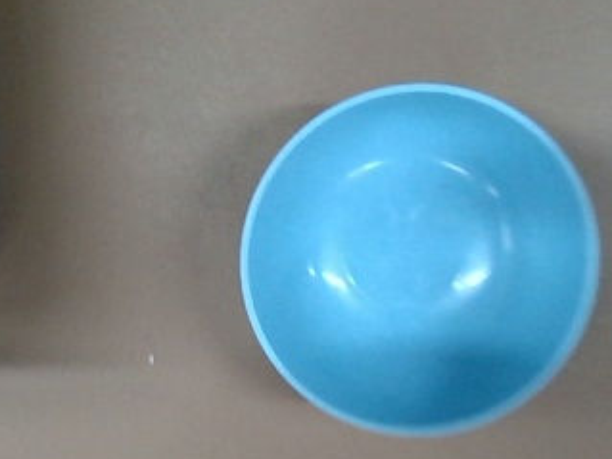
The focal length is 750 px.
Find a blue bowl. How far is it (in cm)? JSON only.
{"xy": [419, 264], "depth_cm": 32.5}
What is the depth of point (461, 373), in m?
0.317
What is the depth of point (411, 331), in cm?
32.7
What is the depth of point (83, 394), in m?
0.355
